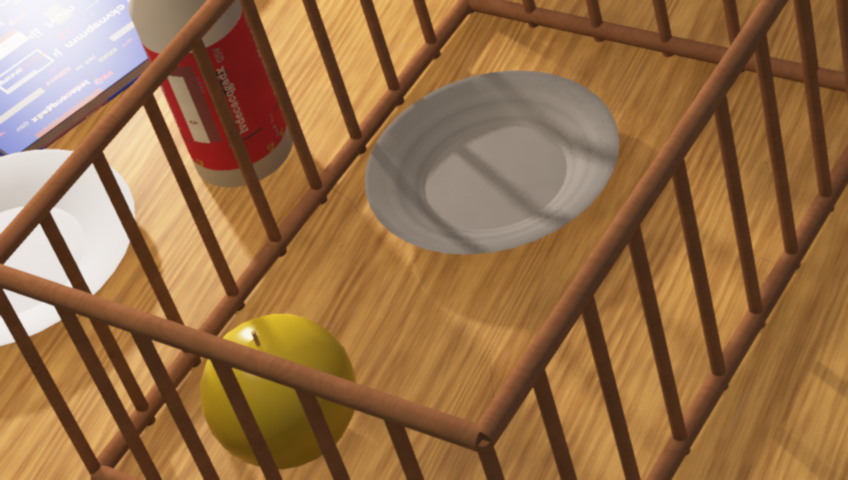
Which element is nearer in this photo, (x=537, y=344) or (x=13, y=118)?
(x=537, y=344)

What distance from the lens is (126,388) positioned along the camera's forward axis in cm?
115.2

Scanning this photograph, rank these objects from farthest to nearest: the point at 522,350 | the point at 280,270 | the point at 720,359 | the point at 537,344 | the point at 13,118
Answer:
the point at 13,118
the point at 280,270
the point at 522,350
the point at 720,359
the point at 537,344

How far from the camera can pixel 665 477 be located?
41.48 inches

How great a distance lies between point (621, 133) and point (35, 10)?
45.5 centimetres

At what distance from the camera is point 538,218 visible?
120.6cm

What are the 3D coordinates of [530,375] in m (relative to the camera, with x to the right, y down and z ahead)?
(0.046, 0.059, 0.897)

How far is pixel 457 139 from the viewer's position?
50.17 inches

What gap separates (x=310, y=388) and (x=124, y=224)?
0.233 m

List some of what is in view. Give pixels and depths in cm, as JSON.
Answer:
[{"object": "plate", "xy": [491, 162], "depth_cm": 125.4}]

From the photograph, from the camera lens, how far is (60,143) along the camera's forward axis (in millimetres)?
1367

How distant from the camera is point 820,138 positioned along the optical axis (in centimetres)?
112.7

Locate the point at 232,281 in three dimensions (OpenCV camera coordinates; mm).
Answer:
(-112, 24, 1206)

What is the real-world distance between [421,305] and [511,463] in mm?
133

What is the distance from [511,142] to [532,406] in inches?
8.12

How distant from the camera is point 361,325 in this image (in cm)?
119.1

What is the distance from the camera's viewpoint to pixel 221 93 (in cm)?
115.4

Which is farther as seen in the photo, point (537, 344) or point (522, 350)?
point (522, 350)
